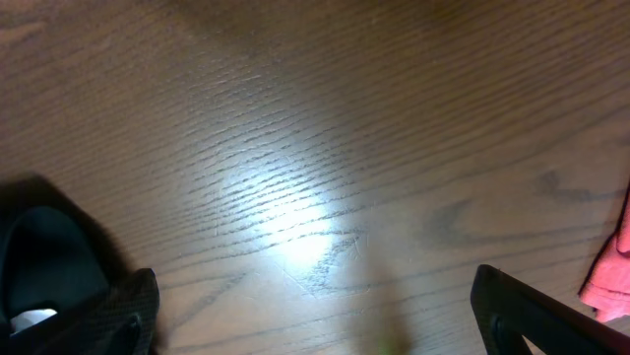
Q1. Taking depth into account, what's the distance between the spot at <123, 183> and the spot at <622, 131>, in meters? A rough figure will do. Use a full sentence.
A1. The actual distance between the spot at <123, 183> and the spot at <622, 131> is close to 0.31 meters.

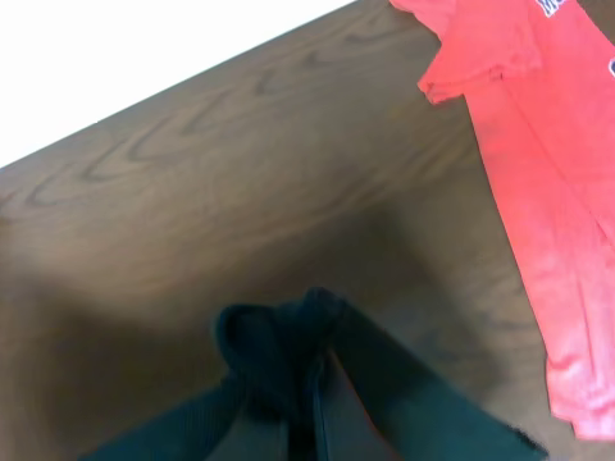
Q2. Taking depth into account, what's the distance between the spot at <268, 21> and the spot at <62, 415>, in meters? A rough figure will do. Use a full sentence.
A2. The actual distance between the spot at <268, 21> and the spot at <62, 415> is close to 0.66 meters.

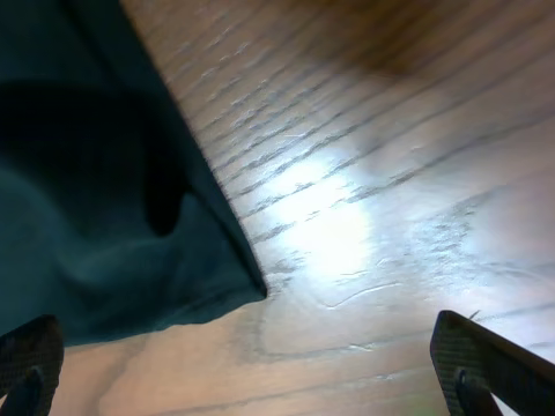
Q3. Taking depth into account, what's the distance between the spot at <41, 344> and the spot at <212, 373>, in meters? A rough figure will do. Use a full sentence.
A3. The actual distance between the spot at <41, 344> and the spot at <212, 373> is close to 0.13 meters.

